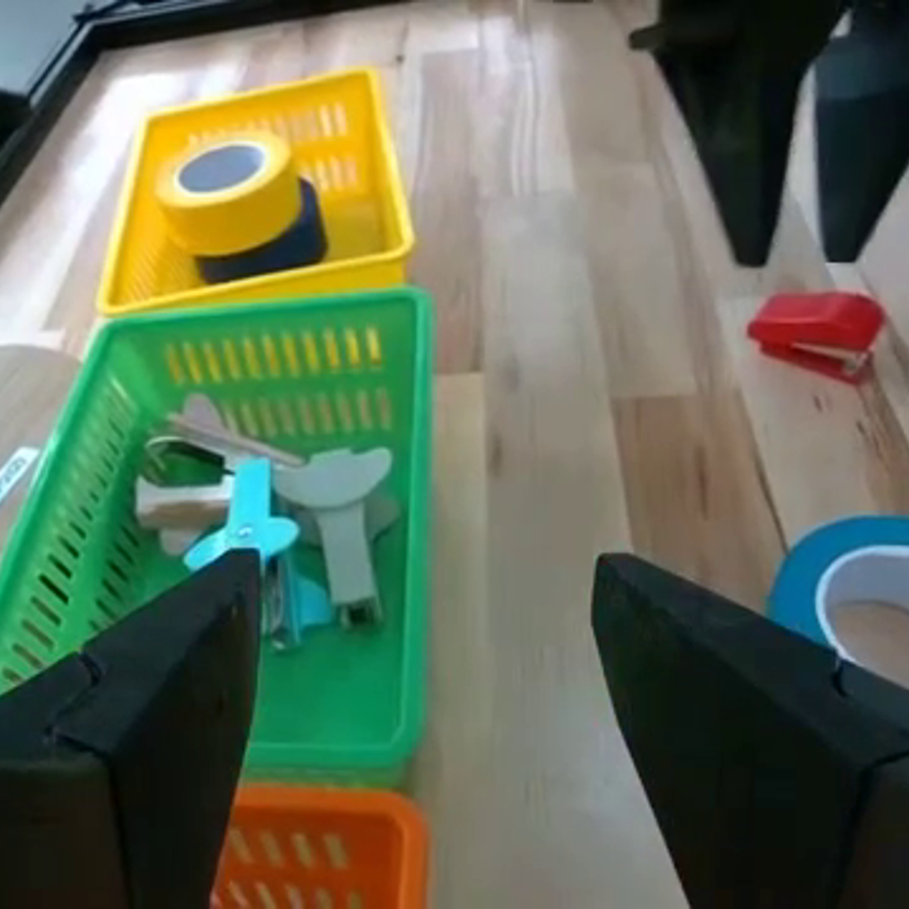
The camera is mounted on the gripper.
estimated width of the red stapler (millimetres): 25
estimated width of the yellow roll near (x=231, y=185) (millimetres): 59
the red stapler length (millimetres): 36
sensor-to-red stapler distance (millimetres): 274
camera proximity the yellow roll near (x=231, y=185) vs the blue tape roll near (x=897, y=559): blue tape roll
